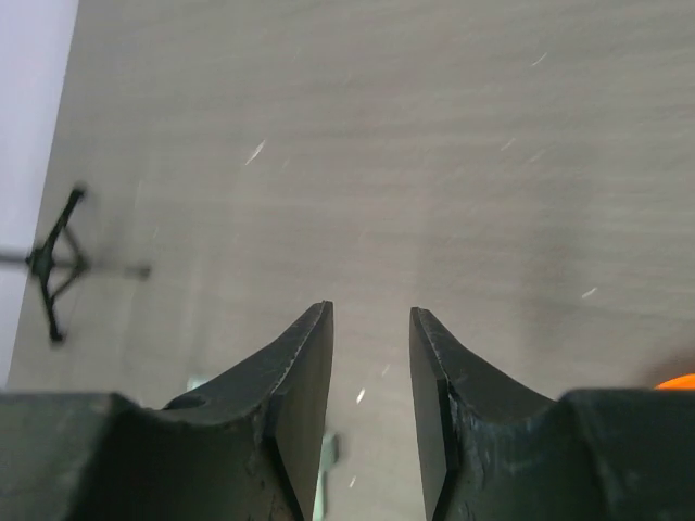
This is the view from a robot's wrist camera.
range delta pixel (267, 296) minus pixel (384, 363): 7.5cm
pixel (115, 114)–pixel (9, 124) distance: 22.6cm
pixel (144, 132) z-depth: 55.3cm
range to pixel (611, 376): 25.0cm
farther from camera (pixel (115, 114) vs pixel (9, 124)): pixel (9, 124)
